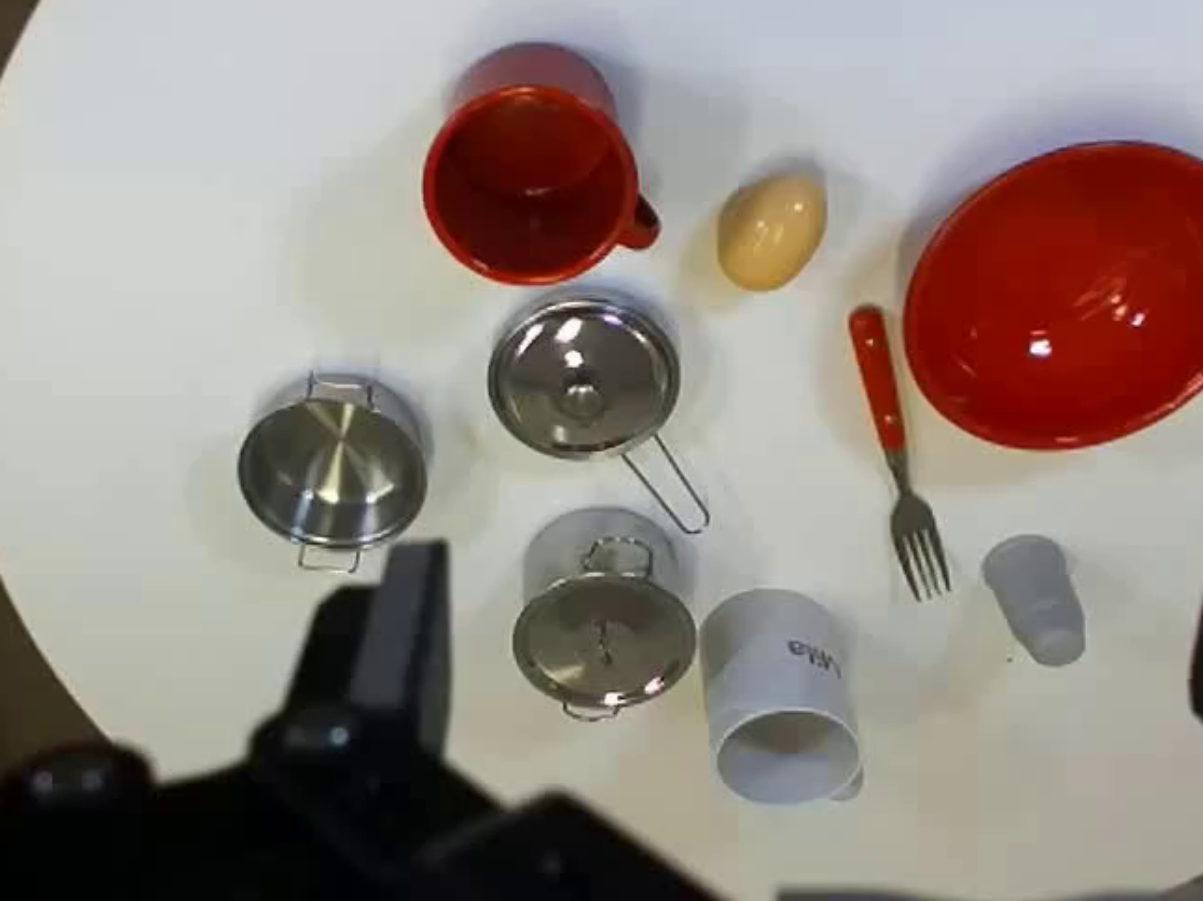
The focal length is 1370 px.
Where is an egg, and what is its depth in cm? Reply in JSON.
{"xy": [771, 222], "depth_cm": 64.3}
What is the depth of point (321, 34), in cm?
63.3
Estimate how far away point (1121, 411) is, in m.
0.660
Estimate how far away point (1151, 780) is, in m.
0.890
